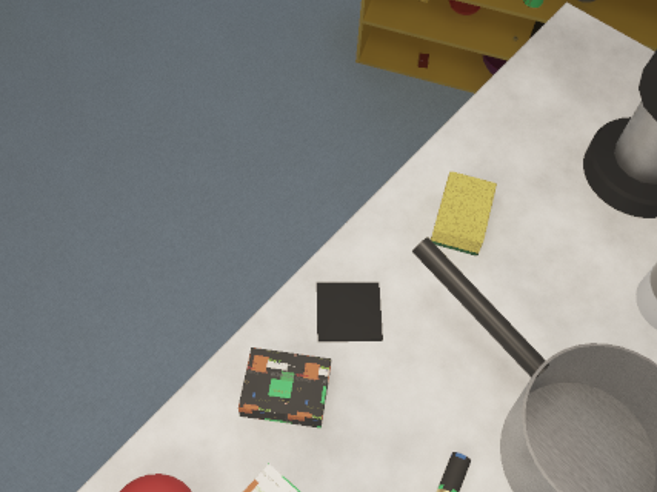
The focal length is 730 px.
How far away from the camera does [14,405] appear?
5.378 ft

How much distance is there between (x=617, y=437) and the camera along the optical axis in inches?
29.24

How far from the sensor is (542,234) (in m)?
0.879

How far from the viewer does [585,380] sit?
765 millimetres

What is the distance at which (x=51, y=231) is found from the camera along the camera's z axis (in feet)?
6.175

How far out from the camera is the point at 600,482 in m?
0.717

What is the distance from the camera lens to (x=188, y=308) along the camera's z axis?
178.1 centimetres

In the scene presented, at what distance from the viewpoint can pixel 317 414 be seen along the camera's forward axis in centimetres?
72.2

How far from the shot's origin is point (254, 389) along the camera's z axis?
733 millimetres
